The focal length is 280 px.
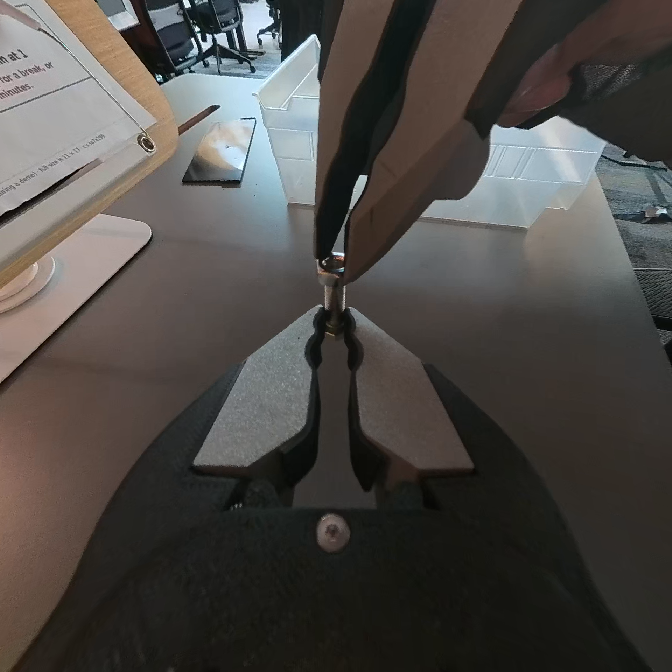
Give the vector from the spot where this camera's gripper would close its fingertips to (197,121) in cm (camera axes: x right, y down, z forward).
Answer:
(-22.7, -33.7, 31.0)

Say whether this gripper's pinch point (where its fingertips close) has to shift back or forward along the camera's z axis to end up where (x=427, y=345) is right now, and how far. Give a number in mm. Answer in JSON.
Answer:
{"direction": "forward", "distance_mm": 65}

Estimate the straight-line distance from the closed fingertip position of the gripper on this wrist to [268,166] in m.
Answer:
0.322

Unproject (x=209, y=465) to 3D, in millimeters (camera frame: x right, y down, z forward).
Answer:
(-29, 30, 65)

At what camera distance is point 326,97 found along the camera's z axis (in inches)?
4.20

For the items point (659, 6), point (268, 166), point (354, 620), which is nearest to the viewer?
point (354, 620)

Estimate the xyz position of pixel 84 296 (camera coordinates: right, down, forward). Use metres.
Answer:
(-0.216, -0.034, 0.243)

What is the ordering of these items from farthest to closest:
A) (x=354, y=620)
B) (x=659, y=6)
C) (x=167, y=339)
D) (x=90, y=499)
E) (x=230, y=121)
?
1. (x=230, y=121)
2. (x=167, y=339)
3. (x=90, y=499)
4. (x=659, y=6)
5. (x=354, y=620)

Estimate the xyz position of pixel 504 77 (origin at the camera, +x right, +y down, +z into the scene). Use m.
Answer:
(0.041, -0.064, 0.069)

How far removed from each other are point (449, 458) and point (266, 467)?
1.68 inches

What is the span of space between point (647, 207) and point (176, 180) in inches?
87.75

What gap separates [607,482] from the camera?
16.3cm

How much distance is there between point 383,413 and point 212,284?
22.7 centimetres

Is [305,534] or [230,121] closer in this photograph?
[305,534]

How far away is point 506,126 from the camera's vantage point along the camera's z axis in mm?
142

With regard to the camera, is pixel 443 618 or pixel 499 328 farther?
pixel 499 328

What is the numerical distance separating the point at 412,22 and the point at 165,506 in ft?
0.500

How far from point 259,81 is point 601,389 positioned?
75.4cm

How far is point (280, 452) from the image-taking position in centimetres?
6.8

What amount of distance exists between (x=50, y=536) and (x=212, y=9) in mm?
3962

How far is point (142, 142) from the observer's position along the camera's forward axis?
212mm

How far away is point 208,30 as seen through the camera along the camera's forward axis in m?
2.677

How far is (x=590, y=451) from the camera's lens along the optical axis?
17.3cm

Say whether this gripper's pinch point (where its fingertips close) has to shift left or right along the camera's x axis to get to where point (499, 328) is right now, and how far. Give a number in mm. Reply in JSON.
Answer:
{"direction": "right", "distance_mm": 131}

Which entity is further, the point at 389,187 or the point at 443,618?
the point at 389,187

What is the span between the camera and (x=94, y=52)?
0.207 meters

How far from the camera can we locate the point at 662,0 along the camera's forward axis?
0.091 metres
